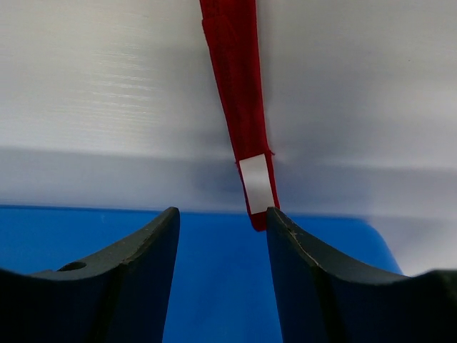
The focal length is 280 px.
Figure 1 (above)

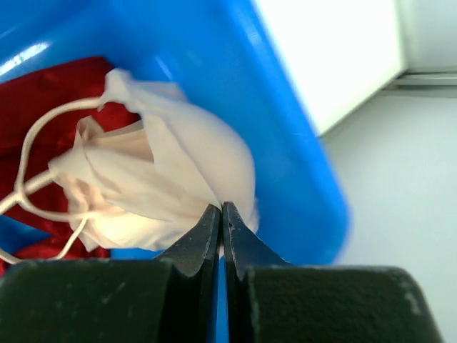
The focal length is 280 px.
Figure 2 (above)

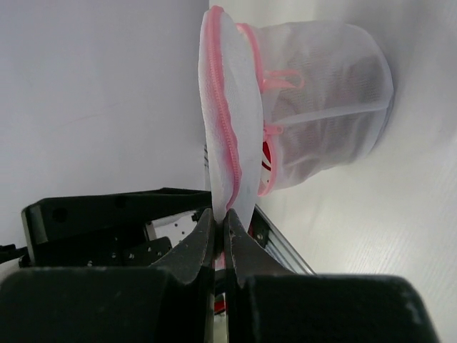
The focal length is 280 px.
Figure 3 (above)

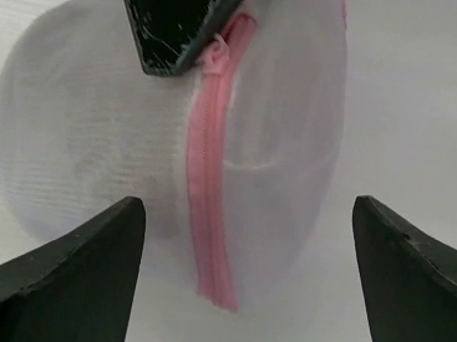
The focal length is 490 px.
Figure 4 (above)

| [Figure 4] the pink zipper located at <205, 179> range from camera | 14.2 cm |
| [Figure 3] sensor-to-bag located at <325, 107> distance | 26.4 cm |
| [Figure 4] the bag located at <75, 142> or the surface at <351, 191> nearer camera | The bag located at <75, 142> |
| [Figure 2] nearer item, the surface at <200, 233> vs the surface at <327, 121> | The surface at <200, 233> |
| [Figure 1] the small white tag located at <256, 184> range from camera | 15.3 cm |
